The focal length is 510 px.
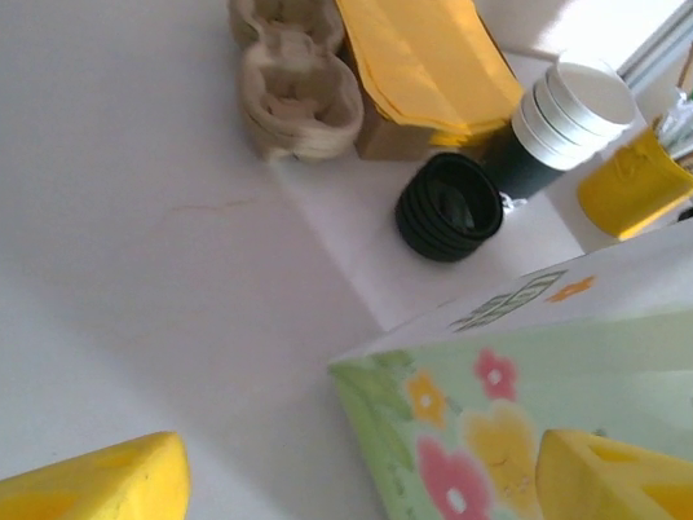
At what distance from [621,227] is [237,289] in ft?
1.510

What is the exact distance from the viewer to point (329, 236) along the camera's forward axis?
459 millimetres

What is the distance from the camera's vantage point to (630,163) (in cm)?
55.4

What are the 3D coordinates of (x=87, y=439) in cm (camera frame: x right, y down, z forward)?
(-16.2, 11.2, 31.6)

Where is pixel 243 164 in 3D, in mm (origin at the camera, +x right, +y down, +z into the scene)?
(-93, -86, 464)

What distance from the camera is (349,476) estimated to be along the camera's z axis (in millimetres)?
361

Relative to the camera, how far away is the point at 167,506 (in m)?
0.086

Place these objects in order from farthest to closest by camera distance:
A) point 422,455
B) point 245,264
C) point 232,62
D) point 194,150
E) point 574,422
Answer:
point 232,62 > point 194,150 > point 245,264 > point 422,455 > point 574,422

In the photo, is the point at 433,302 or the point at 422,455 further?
the point at 433,302

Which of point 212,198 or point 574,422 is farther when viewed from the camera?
point 212,198

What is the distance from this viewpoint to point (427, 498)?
28.9 cm

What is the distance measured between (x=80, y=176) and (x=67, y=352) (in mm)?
145

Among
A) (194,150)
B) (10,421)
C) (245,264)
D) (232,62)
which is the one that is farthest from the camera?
(232,62)

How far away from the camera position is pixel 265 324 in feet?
1.299

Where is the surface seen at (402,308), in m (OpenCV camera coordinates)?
(0.050, 0.043, 0.448)

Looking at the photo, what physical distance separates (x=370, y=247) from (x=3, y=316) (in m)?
0.286

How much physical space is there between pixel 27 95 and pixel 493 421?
0.435m

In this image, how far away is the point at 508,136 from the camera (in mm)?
488

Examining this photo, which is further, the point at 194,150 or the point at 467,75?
the point at 467,75

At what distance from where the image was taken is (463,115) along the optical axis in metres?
0.527

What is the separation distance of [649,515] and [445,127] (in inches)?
18.61

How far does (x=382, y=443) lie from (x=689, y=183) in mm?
446

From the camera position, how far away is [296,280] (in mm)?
425
